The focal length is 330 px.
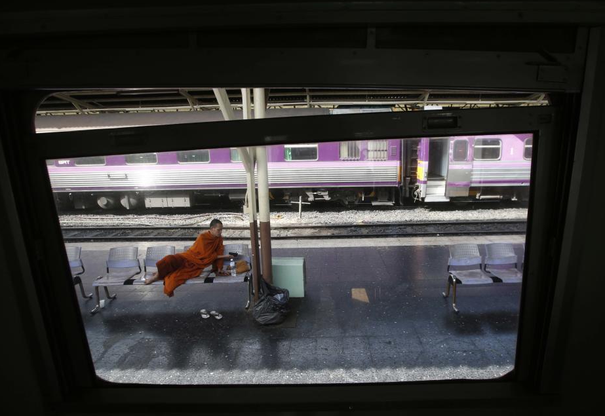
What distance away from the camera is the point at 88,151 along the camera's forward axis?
1.60m

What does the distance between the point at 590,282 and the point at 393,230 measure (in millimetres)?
7119

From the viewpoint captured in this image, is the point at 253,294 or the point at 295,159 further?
the point at 295,159

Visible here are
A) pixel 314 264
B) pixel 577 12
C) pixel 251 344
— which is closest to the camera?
pixel 577 12

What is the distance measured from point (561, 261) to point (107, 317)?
17.9ft

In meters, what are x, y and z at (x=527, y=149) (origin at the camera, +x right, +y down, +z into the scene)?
(7.32, -1.92, 10.82)

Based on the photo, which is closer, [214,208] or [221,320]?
[221,320]

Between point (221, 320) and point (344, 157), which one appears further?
point (344, 157)

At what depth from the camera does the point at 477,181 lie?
35.9ft

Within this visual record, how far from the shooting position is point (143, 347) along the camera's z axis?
163 inches

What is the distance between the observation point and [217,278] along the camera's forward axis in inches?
197

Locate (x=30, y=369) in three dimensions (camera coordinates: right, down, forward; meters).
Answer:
(-1.50, 0.89, 1.83)

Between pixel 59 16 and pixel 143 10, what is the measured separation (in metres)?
0.38

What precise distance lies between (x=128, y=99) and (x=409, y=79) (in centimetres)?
392

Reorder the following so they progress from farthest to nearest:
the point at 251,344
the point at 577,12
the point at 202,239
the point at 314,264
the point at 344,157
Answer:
the point at 344,157 > the point at 314,264 > the point at 202,239 > the point at 251,344 > the point at 577,12

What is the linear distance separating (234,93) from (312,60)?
171 inches

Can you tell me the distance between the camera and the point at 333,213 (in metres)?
11.0

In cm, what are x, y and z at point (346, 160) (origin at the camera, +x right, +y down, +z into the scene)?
(146, -160, 1111)

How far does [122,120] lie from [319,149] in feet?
19.1

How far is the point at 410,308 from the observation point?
490 cm

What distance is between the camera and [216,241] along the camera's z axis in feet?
16.9

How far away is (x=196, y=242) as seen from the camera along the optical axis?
5.12 meters

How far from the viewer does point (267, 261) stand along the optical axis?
192 inches
